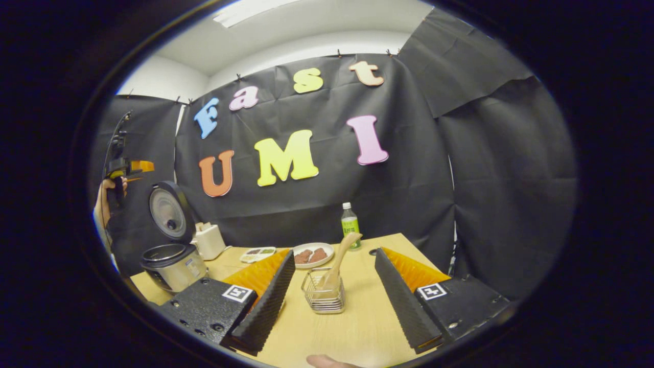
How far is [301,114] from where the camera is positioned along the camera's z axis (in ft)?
2.877

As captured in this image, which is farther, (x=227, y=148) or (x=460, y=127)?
(x=227, y=148)

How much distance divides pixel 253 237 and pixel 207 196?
47.1cm

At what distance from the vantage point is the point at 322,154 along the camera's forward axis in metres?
0.851

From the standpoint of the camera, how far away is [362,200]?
2.680ft

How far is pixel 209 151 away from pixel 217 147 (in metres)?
0.082

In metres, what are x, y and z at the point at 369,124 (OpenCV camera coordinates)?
(0.214, -0.384, 0.808)

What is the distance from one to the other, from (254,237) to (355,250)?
1.930 feet

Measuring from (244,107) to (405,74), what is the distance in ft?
3.765

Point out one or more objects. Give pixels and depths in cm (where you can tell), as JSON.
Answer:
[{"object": "green bottle", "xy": [350, 225], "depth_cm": 60.9}, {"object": "plate", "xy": [312, 254], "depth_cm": 61.1}, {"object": "small divided dish", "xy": [258, 253], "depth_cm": 65.6}, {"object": "cooker", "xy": [173, 258]}, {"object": "spoon", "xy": [338, 260], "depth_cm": 31.5}, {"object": "wire holder", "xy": [323, 296]}]

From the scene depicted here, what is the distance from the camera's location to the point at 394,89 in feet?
2.550

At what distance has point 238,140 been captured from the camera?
898mm

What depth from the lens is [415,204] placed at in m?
0.792

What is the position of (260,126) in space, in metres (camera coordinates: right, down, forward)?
(-0.433, -0.431, 0.897)

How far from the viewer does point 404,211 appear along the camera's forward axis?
802 millimetres

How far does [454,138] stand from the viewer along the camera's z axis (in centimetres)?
64.6

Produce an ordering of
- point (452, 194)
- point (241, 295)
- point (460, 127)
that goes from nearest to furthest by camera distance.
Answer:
point (241, 295)
point (460, 127)
point (452, 194)
